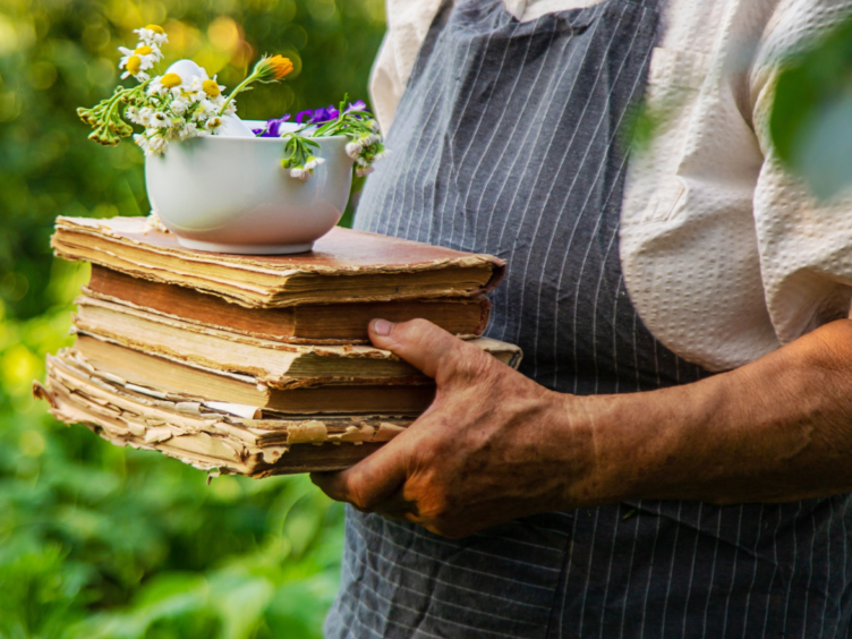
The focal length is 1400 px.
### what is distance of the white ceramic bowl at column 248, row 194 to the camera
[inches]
30.4 in

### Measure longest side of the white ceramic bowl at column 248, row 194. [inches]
4.4 in

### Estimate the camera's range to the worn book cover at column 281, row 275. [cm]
72.6 cm

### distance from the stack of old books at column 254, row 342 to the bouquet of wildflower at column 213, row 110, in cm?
13.2 cm

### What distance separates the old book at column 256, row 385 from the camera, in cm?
75.0 cm

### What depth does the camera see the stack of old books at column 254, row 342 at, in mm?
764 mm

